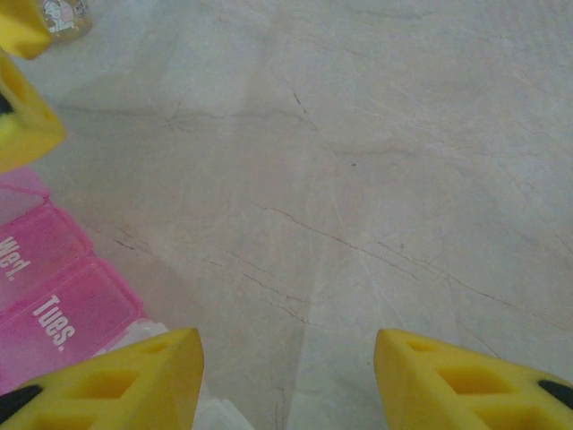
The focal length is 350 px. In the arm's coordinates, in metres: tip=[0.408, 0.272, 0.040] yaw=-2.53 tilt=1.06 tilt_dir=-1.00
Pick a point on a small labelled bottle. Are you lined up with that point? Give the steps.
Small labelled bottle: at (67, 18)
Going straight down, the gripper lands at: (282, 370)
Offset right in the picture ≈ -0.124 m
Offset up in the picture ≈ 0.184 m
Picture right, in the arm's axes = (cos(yaw), sin(yaw)) = (cos(-2.53), sin(-2.53)) = (-0.819, -0.574)
Picture up, in the arm's axes = (-sin(yaw), cos(yaw)) = (0.574, -0.819)
Move = offset right × picture right + offset up × picture up = -0.124 × (-0.819, -0.574) + 0.184 × (0.574, -0.819) = (0.207, -0.080) m
Goal = tip + move = (0.408, 0.272) + (0.207, -0.080) = (0.615, 0.192) m
Distance to move = √(0.207² + (-0.080)²) = 0.222 m
Lined up (within 0.02 m)? 0.222 ≥ 0.02, so no
